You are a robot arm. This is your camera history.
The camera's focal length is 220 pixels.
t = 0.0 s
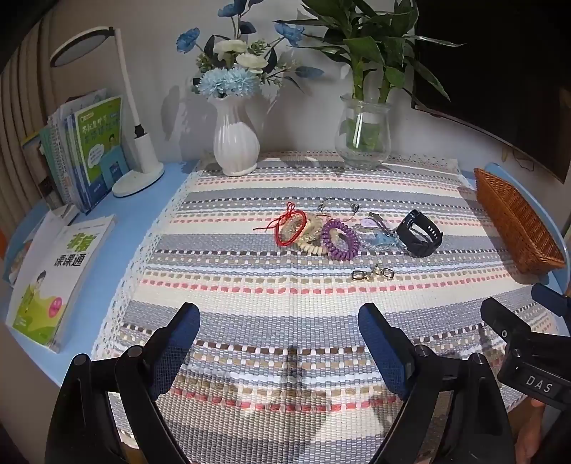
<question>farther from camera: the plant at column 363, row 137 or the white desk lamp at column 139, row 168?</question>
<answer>The white desk lamp.</answer>
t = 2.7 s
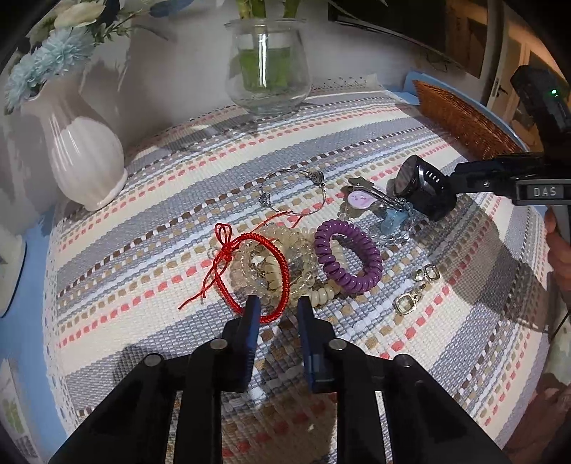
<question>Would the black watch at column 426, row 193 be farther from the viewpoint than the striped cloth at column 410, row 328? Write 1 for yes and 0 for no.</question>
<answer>1</answer>
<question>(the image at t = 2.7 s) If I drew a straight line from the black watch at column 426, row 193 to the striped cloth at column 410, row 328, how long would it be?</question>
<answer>0.111 m.</answer>
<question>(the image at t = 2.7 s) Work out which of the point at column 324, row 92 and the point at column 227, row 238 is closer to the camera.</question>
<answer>The point at column 227, row 238.</answer>
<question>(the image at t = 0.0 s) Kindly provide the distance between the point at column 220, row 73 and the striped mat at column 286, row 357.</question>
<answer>0.424 m.</answer>
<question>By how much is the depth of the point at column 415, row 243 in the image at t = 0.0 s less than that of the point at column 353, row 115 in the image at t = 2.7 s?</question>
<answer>0.043 m.</answer>
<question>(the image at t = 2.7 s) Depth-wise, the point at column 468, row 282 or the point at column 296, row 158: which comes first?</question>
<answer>The point at column 468, row 282.</answer>
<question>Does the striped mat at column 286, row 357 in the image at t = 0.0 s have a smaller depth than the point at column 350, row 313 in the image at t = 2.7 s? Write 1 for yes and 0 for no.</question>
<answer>0</answer>
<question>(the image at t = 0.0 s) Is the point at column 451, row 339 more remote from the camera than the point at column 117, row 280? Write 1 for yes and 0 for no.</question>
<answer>0</answer>
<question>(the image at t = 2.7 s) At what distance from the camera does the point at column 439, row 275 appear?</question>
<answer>0.143 m.</answer>
